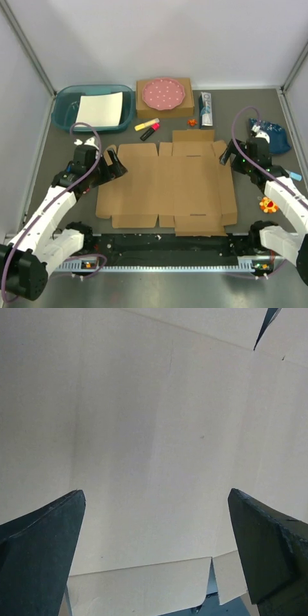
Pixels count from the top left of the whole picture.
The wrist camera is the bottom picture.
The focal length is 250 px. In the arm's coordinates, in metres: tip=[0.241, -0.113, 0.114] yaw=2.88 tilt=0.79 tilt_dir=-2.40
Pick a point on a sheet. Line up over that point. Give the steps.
Sheet: at (156, 437)
Where the gripper would land: (105, 462)
Error right in the image: about 0.054 m
Error up in the image: about 0.021 m
Image right, in the arm's axes = (cos(yaw), sin(yaw)) = (cos(2.88), sin(2.88)) = (-0.966, 0.259)
Image up, in the arm's axes = (-sin(yaw), cos(yaw)) = (-0.259, -0.966)
Move = error right * image right + error up * image up = 0.054 * (-0.966, 0.259) + 0.021 * (-0.259, -0.966) = (-0.058, -0.006) m
New position = tip + move = (0.241, -0.113) + (-0.058, -0.006) = (0.183, -0.119) m
Length of the move = sqrt((-0.058)^2 + (-0.006)^2) = 0.058 m
Lined up before the move (within 0.02 m)? 0.058 >= 0.02, so no
